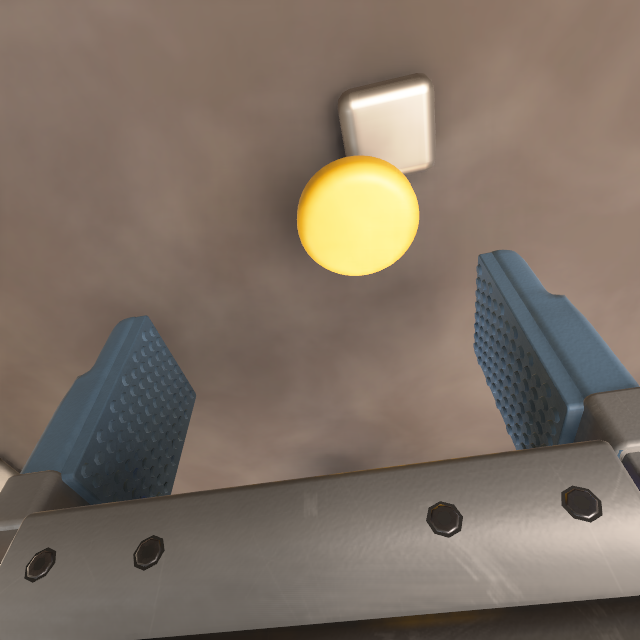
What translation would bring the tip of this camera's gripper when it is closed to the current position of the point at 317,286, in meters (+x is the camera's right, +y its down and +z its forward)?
(-0.001, -0.017, 0.030)

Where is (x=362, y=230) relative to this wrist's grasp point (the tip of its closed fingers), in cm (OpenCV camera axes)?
(1.1, -2.7, -2.3)

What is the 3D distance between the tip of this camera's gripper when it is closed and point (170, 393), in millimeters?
49

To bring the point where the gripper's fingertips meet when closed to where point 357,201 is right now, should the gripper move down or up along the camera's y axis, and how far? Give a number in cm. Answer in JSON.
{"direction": "up", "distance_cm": 3.3}

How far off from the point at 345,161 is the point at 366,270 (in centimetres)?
2.9

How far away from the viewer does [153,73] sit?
0.376 feet

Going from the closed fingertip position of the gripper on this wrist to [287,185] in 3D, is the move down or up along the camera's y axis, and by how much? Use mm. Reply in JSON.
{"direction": "up", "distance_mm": 47}

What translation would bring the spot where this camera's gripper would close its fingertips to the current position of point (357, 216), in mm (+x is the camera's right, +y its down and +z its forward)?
(10, -30, -26)

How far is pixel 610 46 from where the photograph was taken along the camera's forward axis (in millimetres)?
113

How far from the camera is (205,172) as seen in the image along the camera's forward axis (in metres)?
0.132

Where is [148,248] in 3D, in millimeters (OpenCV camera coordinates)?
(-60, -25, 149)

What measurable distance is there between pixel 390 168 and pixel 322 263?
0.030 metres

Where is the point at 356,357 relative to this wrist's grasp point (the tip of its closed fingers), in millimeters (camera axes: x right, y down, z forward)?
(16, 12, 54)

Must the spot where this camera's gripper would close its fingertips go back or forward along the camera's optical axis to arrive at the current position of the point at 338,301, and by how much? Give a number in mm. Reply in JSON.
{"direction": "forward", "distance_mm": 34}

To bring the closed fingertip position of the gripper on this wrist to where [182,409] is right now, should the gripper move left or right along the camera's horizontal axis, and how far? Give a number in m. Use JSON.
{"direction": "left", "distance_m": 0.043}

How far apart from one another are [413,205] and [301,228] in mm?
29

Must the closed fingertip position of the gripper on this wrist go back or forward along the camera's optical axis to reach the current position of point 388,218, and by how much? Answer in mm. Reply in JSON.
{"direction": "back", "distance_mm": 25}

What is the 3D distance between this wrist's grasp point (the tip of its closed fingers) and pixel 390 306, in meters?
0.047

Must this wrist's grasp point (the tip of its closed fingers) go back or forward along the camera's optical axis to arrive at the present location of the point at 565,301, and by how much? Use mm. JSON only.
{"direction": "back", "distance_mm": 38}

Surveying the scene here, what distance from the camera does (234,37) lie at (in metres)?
0.110
